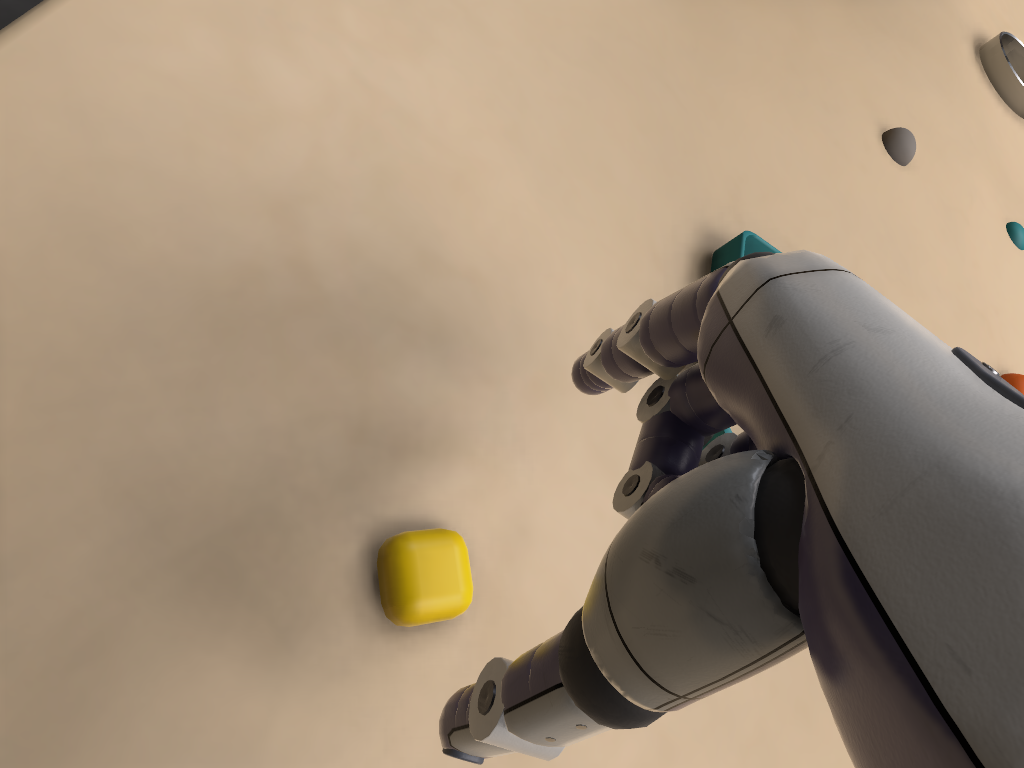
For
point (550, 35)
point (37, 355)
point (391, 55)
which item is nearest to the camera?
point (37, 355)

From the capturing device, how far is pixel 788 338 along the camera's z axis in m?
0.107

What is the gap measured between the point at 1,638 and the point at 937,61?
766 millimetres

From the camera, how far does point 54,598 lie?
170mm

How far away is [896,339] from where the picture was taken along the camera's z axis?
3.92 inches

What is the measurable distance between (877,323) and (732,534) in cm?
4.0

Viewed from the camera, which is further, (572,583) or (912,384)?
(572,583)

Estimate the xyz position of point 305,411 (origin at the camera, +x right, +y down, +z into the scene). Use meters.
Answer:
(-0.065, 0.009, 0.219)

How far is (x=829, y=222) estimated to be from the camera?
0.426 m

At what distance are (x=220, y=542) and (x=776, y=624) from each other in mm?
154

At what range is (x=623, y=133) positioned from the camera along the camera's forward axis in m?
0.352

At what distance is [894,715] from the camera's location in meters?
0.069

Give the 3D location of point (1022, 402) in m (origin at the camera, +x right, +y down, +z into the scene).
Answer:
(0.064, 0.002, 0.087)

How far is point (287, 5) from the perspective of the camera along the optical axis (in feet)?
0.889

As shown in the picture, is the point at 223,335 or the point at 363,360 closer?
the point at 223,335

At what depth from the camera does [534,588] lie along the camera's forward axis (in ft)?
0.779

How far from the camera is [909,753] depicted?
0.068 m

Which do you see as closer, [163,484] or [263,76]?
[163,484]

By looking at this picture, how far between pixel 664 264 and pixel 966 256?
0.318 m

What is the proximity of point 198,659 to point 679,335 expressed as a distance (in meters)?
0.147

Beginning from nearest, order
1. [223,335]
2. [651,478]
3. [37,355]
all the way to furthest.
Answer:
1. [651,478]
2. [37,355]
3. [223,335]

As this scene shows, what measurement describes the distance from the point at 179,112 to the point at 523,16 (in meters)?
0.185

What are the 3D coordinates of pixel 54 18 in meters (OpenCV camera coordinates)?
(-0.146, -0.116, 0.222)
